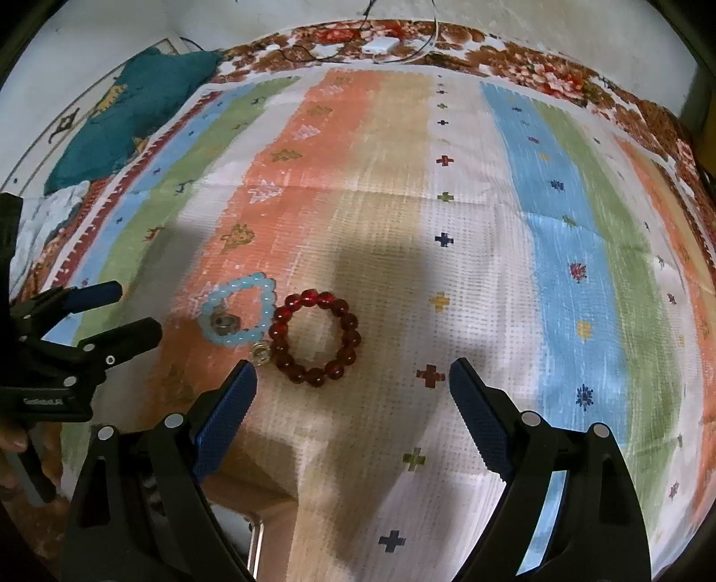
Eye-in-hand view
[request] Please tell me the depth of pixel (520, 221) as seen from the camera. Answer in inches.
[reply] Roughly 8.9 inches from the viewpoint.
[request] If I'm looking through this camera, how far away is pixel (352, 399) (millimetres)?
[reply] I'd estimate 173 millimetres.
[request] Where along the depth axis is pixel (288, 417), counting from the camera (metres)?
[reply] It's about 0.171 metres away.
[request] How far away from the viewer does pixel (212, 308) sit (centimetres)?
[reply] I'd estimate 21.4 centimetres.
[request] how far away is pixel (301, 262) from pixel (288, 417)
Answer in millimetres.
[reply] I get 125 millimetres.
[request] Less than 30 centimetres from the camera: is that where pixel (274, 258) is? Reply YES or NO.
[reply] YES
